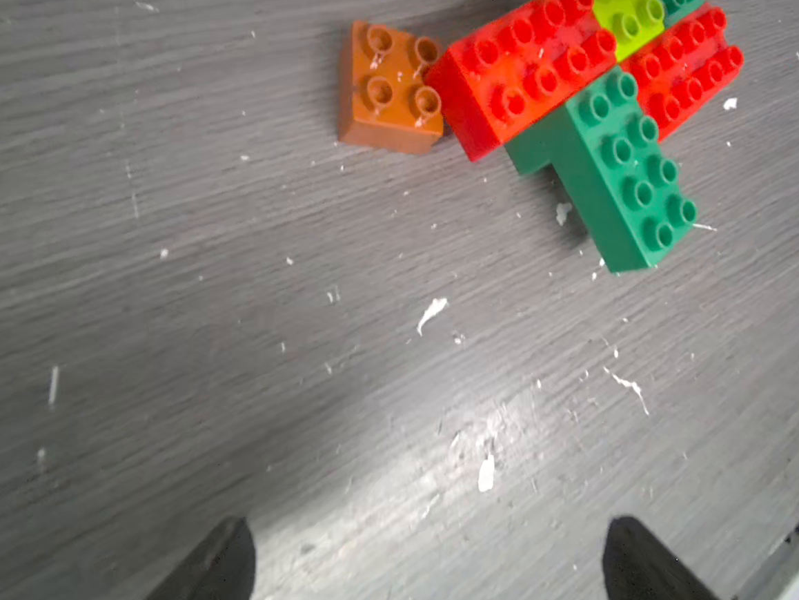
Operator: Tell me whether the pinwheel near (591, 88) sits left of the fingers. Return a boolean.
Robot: False
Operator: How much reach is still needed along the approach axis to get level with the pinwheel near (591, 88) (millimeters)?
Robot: About 109 millimeters
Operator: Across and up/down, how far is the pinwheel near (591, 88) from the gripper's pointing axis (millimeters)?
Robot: 59 millimeters to the right, 72 millimeters up
